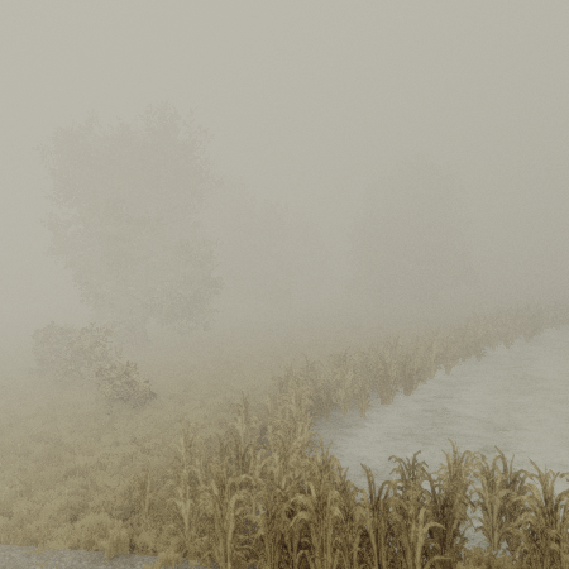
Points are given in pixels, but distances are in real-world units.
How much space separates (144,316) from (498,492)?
1072 inches

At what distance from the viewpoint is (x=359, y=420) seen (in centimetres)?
1517

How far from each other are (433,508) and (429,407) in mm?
9881

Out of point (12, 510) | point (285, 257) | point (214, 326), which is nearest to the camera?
point (12, 510)

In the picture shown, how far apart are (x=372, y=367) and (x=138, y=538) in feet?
36.1

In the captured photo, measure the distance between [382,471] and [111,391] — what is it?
9919mm

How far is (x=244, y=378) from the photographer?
19141 mm

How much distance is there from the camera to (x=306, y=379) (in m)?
17.1

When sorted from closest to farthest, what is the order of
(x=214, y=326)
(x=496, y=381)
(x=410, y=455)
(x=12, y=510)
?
(x=12, y=510) < (x=410, y=455) < (x=496, y=381) < (x=214, y=326)

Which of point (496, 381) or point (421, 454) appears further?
point (496, 381)

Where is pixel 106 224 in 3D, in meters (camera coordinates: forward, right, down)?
(23.48, -10.82, -3.67)

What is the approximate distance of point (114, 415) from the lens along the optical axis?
15.0m

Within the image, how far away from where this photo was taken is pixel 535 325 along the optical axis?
99.4ft

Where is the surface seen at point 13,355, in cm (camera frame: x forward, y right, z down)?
(2682, -1892, 493)

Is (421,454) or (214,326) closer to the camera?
(421,454)

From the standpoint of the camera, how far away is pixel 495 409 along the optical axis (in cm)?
1636

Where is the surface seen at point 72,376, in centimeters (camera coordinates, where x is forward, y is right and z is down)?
(1928, -1046, 447)

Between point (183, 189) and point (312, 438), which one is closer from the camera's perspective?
point (312, 438)
